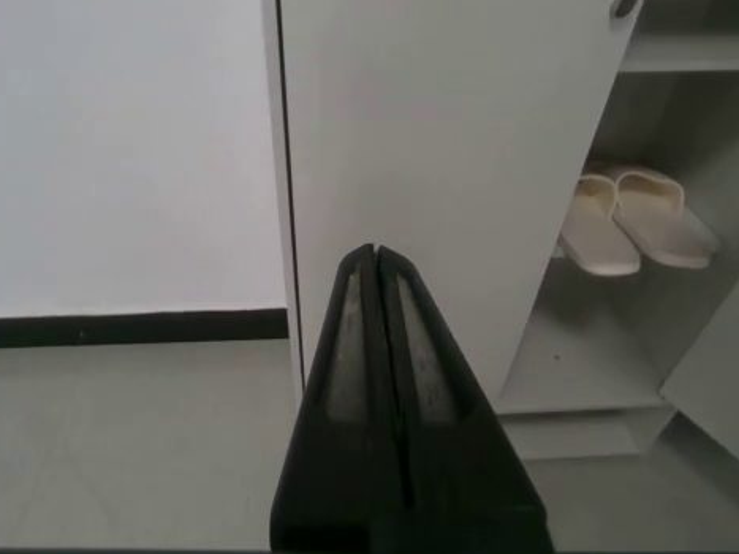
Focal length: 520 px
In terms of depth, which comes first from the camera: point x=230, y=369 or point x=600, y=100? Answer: point x=600, y=100
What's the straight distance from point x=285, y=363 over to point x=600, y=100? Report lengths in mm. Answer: 722
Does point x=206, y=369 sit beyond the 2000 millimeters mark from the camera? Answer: No
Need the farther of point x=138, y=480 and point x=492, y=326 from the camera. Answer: point x=138, y=480
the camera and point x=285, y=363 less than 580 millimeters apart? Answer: No
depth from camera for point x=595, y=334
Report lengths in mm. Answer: 900
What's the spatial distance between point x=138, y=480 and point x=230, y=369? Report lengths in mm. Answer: 250
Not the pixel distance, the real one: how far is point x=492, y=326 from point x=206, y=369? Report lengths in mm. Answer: 581
